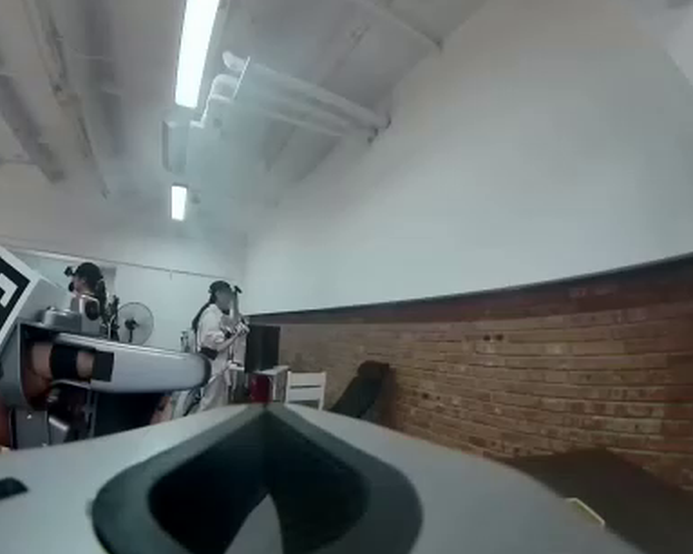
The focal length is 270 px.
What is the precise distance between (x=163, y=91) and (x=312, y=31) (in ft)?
5.227

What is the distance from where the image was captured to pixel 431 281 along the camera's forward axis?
5.179 feet

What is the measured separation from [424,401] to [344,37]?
2.504 metres

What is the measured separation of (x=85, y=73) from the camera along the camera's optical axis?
142.7 centimetres

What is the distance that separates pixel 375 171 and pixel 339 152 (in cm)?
68.4

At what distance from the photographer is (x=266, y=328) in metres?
2.790

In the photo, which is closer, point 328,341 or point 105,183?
point 328,341

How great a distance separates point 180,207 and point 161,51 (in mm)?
2161

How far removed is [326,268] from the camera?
253.3cm

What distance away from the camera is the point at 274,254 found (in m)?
3.753

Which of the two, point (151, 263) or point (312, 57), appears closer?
point (312, 57)

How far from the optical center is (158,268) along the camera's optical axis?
4000mm

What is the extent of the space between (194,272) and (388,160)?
155.80 inches

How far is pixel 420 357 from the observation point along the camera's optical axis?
1.707 metres

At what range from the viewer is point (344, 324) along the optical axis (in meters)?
2.390

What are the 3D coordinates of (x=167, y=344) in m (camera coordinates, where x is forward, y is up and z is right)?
(3.943, -1.228, -3.026)

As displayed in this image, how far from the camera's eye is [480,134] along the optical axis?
4.470 feet

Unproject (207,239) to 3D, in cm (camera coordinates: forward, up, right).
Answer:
(457.1, 70.5, -255.8)

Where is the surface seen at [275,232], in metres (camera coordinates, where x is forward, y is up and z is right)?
(3.833, 0.652, -1.005)

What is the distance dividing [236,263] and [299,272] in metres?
2.421

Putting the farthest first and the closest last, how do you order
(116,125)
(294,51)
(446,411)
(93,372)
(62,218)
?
(62,218) > (116,125) > (294,51) > (446,411) > (93,372)

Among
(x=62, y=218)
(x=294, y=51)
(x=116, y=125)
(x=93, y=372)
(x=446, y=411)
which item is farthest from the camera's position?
(x=62, y=218)

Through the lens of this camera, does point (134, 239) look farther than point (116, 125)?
Yes
